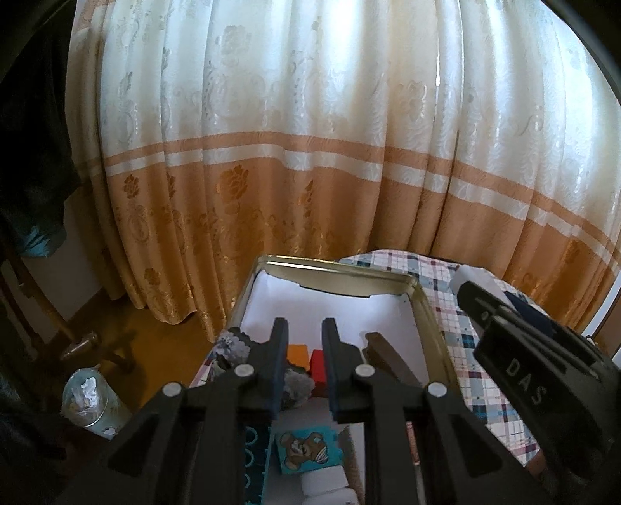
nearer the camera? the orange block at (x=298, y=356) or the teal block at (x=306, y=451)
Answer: teal block
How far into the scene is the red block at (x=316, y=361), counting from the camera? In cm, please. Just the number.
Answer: 18.1
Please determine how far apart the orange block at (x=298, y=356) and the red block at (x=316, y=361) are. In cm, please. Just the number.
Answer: 1.9
